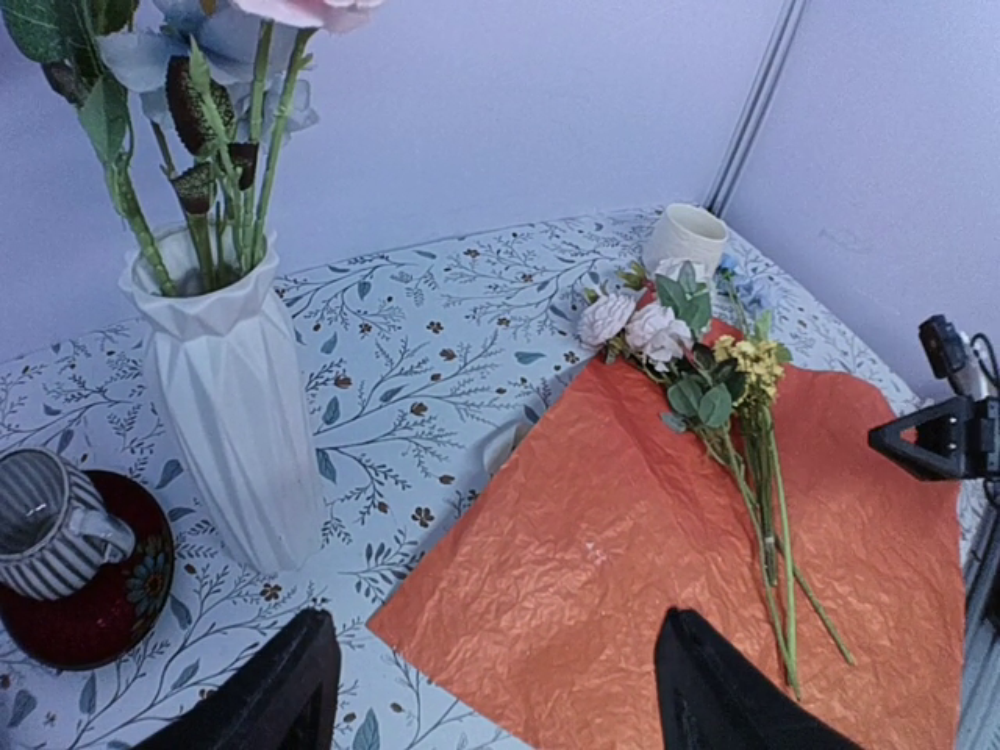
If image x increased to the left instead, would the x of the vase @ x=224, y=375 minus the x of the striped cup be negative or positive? negative
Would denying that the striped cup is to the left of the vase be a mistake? yes
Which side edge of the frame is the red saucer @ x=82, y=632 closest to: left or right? left
